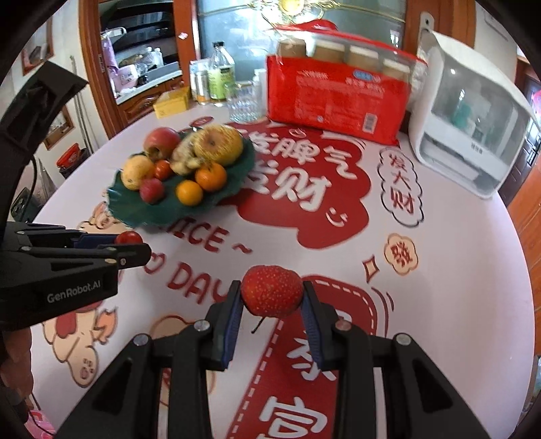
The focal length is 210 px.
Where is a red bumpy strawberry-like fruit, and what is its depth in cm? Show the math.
Position in the image: (271, 290)
Opposite edges: (240, 291), (303, 291)
Apparent size = 303 − 240 = 63 px
Physical size ≈ 3.2 cm
Depth = focal length × physical size / apparent size = 210 × 3.2 / 63 = 10.7 cm
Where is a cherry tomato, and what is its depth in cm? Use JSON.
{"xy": [130, 236], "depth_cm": 14.5}
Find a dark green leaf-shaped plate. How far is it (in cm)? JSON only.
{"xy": [126, 206], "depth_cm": 24.0}
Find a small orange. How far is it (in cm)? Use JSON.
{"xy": [188, 192], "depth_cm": 22.9}
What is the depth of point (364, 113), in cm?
32.1
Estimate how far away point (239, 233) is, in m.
0.23
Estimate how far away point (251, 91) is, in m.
0.36
